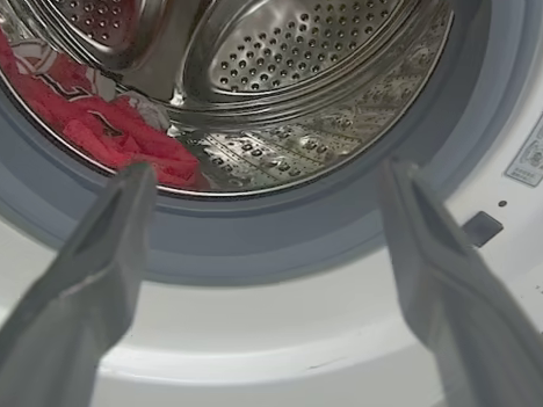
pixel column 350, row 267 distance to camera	402 mm
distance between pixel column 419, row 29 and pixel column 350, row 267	393 mm
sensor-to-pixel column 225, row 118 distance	747 mm
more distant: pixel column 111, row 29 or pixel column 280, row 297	Pixel column 111, row 29
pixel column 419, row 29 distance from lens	675 mm
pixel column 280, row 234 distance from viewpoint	403 mm
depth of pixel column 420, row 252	86 mm
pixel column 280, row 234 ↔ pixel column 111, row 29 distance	418 mm
